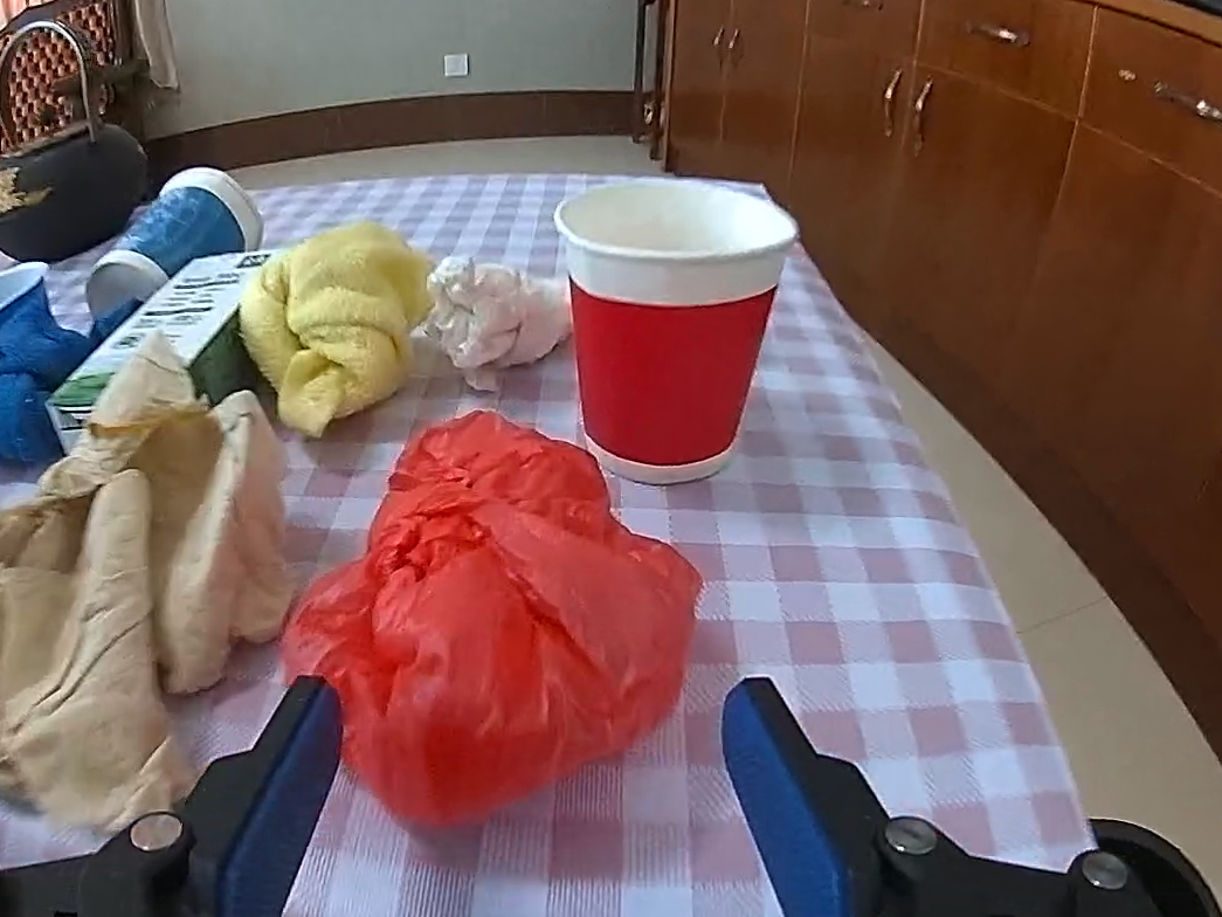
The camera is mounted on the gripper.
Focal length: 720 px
1. How wide does the red cup measure? (Unit: mm)
Approximately 56 mm
